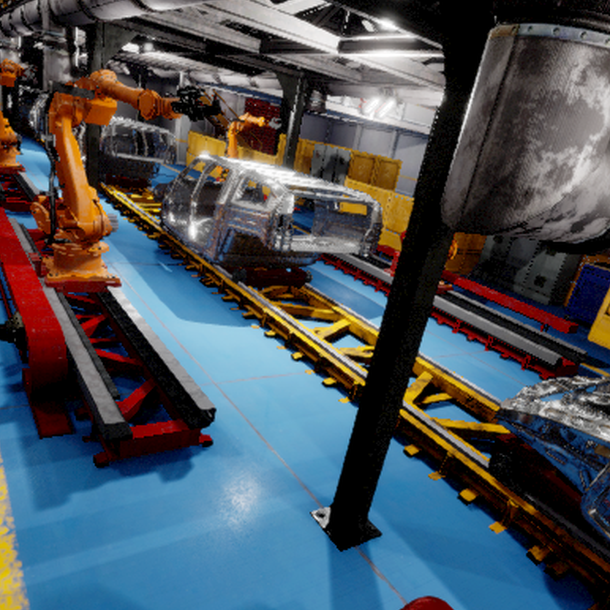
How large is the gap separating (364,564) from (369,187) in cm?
1211

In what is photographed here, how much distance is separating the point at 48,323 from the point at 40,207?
2.07 m

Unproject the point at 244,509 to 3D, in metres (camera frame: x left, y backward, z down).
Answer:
(0.42, -3.40, 1.43)

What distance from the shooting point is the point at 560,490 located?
12.1ft

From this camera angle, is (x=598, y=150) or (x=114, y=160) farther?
(x=114, y=160)

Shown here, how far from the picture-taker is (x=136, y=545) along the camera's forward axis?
9.63 ft

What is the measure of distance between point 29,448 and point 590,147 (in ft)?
12.5

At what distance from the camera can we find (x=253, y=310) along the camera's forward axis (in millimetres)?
7048

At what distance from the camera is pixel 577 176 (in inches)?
68.5

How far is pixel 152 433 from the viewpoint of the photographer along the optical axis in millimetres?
3669

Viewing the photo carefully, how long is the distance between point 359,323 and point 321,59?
4524mm

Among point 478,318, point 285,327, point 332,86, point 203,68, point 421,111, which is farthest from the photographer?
point 421,111

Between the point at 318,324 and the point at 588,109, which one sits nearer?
the point at 588,109

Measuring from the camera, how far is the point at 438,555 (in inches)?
131

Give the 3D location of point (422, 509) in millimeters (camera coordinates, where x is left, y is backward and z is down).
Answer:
(-905, -3765, 1584)

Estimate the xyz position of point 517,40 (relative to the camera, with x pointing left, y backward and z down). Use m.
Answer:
(-0.68, -1.69, -0.83)

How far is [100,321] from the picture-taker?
549 cm

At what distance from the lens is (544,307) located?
1112 centimetres

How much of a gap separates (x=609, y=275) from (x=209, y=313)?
24.9 ft

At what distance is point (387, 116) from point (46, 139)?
2718 cm

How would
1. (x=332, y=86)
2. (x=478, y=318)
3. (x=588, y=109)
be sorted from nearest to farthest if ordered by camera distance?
(x=588, y=109) < (x=478, y=318) < (x=332, y=86)

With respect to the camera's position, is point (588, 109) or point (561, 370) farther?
point (561, 370)

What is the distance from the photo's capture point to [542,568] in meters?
3.40
